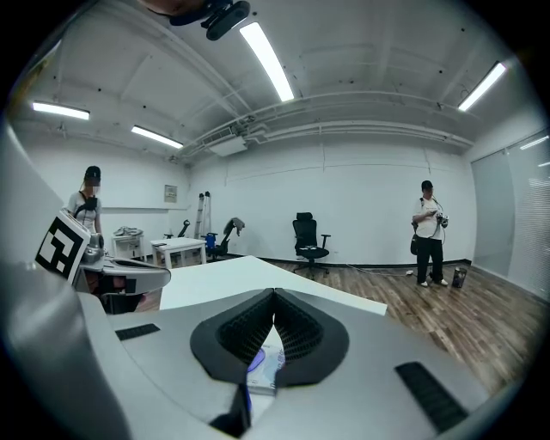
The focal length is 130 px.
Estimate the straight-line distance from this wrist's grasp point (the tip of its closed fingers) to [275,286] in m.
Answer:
0.478

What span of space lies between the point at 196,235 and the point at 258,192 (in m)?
2.251

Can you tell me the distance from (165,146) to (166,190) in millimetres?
1251

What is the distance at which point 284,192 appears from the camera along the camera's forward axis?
2.784m

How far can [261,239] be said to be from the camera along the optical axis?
3010mm

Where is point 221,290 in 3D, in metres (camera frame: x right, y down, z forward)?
(-0.224, 0.277, 0.481)

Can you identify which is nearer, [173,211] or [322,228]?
[322,228]

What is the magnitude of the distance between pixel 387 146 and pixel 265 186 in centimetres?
285.9

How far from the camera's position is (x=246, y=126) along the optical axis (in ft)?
7.963

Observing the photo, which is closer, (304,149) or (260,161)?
(304,149)

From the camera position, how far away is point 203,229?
3398mm

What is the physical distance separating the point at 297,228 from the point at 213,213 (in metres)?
2.430

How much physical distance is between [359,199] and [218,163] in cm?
370.2

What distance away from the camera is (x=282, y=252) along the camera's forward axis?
2.860 m

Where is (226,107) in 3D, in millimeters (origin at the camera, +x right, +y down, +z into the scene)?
(-943, -2243, 1913)

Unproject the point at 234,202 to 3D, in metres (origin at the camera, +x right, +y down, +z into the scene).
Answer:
(-1.061, -0.560, 3.229)

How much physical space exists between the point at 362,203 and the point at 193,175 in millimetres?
4816

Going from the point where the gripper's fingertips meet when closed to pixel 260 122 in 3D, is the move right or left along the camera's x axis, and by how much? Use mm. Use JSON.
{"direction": "left", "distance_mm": 298}

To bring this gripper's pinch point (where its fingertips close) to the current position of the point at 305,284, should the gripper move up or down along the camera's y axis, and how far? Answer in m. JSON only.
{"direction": "down", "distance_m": 0.217}

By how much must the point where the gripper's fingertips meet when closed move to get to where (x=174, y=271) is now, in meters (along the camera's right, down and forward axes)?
(-0.580, 0.222, 0.516)

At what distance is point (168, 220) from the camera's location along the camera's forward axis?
10.531 feet

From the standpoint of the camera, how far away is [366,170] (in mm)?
2188

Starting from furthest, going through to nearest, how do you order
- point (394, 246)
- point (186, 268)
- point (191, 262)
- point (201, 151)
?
point (201, 151) → point (191, 262) → point (394, 246) → point (186, 268)

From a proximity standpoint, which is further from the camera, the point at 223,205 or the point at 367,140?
the point at 223,205

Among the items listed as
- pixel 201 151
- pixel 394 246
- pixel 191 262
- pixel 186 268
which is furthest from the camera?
pixel 201 151

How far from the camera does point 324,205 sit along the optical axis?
2.519 meters

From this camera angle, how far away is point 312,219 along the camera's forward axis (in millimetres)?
2592
